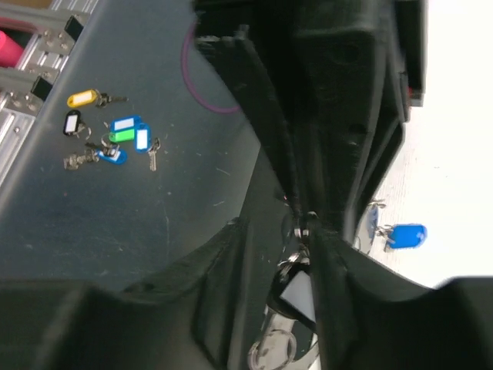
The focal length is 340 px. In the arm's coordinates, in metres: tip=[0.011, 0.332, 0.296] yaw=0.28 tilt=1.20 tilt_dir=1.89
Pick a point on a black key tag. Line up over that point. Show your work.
Black key tag: pixel (290, 302)
Where the gripper would land: (306, 271)
Gap right in the image ≈ 0.003 m
Gap up in the image ≈ -0.032 m
Image right, in the arm's axes = (cos(yaw), sin(yaw)) = (cos(0.28), sin(0.28)) = (0.961, 0.276)
Image up, in the arm's axes = (-sin(yaw), cos(yaw)) = (-0.276, 0.961)
Move = gap right × image right + gap up × image up = 0.003 × (0.961, 0.276) + (-0.032) × (-0.276, 0.961) = (0.012, -0.030) m
New position = tip + move = (0.011, 0.332) + (0.012, -0.030) = (0.023, 0.302) m
Length of the move = √(0.012² + (-0.030)²) = 0.032 m
Lined up before the move (within 0.02 m)? 0.032 ≥ 0.02, so no
